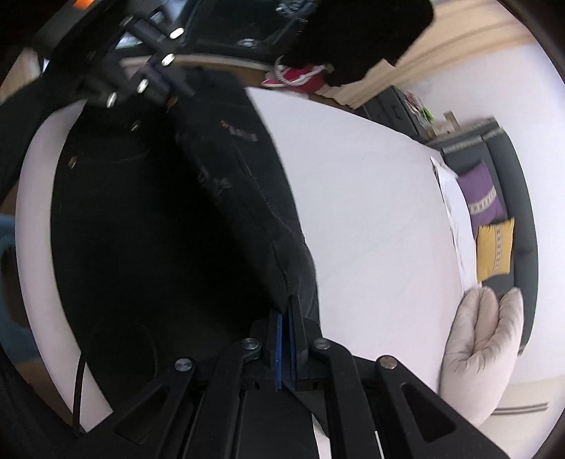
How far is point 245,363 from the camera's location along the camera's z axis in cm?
7.2

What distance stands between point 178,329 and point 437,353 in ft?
3.00

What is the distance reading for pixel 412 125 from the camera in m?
1.20

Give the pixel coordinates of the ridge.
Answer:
[247,197]

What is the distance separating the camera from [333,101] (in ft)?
4.90

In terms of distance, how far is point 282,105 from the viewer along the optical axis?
0.33 meters

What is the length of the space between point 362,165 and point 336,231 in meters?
0.20

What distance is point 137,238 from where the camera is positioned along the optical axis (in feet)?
0.56

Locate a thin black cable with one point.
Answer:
[79, 381]

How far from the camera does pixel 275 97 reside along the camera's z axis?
12.81 inches

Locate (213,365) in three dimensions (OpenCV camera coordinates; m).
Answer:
(-0.026, 0.045, 0.070)

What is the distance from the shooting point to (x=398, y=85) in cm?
122.5

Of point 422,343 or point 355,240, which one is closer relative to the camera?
point 355,240

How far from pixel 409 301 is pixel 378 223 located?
0.768ft

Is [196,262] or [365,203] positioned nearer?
[196,262]

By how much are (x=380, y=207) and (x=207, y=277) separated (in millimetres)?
417

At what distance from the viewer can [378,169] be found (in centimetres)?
49.9

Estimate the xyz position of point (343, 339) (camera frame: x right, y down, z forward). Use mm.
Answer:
(96, 156, 322)

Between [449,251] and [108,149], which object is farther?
[449,251]
